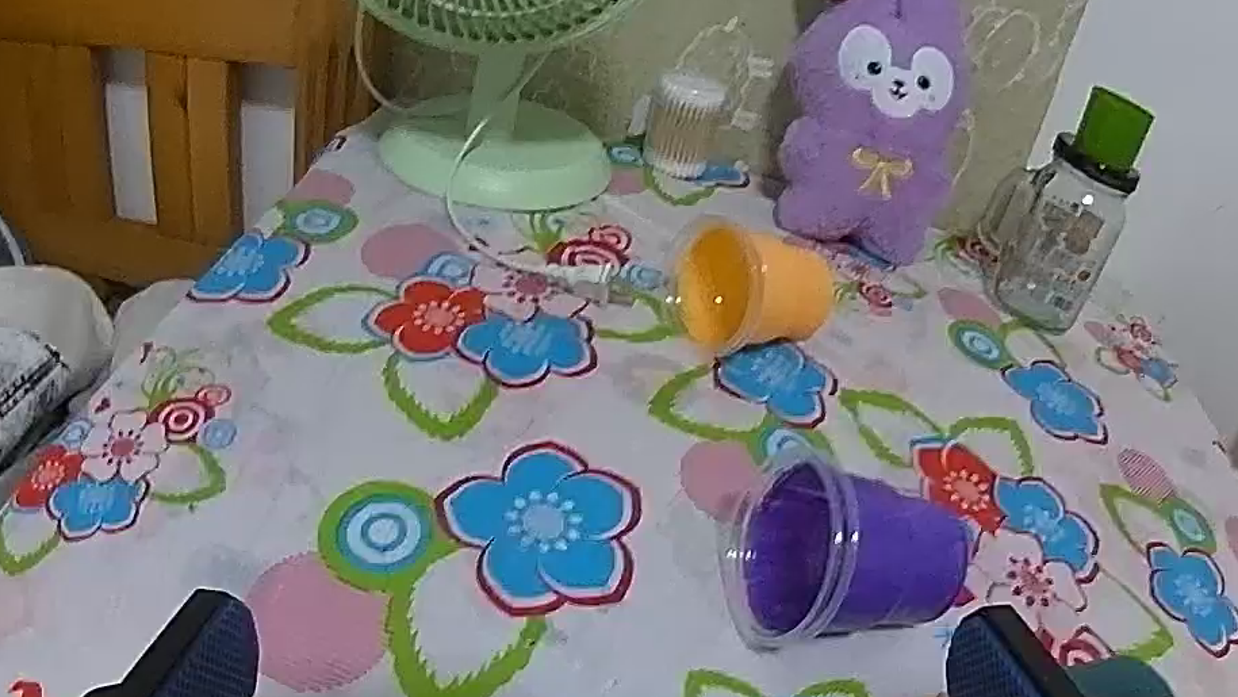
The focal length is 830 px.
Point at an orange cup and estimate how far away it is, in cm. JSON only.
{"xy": [752, 283], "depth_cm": 42.2}
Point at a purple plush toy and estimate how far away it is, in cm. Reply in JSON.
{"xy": [874, 121], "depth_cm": 56.1}
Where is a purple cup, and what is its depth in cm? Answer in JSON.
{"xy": [840, 554], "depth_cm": 27.4}
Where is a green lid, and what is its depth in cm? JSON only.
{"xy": [1112, 131], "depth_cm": 49.7}
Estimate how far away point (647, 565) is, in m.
0.34
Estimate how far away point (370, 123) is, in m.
0.63
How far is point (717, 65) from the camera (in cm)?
65.0
